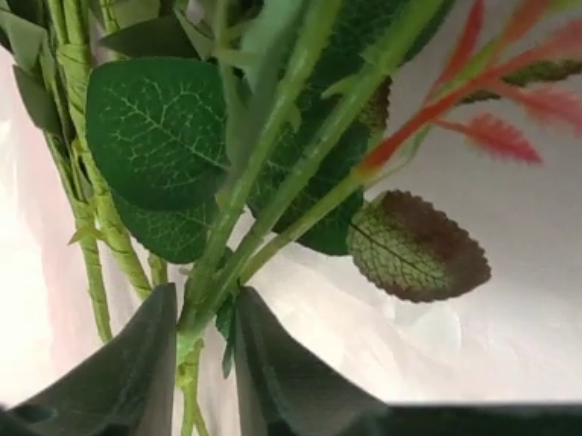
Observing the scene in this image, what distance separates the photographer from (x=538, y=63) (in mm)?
125

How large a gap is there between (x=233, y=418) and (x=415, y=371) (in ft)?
0.315

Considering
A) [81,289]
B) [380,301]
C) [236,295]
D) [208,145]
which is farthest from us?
[81,289]

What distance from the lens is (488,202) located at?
144 millimetres

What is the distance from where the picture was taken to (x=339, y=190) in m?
0.114

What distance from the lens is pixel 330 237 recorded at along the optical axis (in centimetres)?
12.1

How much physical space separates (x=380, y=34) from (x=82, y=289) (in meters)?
0.219

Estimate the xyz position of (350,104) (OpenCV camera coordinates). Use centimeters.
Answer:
(1.0, -1.9, 10.1)

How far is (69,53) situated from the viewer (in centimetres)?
12.7

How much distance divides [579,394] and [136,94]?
0.123 metres

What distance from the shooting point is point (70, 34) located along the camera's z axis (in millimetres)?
123

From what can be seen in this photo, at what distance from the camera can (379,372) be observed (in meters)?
0.183

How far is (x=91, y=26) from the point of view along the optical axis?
4.95 inches

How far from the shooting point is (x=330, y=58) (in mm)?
102

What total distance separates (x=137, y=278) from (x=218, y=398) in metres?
0.087

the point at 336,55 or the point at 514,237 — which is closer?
the point at 336,55

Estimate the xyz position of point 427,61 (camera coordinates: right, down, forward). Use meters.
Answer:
(0.030, -0.035, 0.137)

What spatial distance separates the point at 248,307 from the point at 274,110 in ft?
0.144

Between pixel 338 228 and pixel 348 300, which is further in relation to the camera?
pixel 348 300

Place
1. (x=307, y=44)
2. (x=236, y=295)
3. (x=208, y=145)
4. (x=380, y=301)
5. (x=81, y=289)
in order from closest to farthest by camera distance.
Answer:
(x=307, y=44)
(x=208, y=145)
(x=236, y=295)
(x=380, y=301)
(x=81, y=289)

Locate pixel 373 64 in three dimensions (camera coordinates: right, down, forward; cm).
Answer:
(1.3, -2.5, 10.0)

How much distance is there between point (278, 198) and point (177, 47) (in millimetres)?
36

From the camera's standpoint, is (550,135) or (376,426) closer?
(376,426)
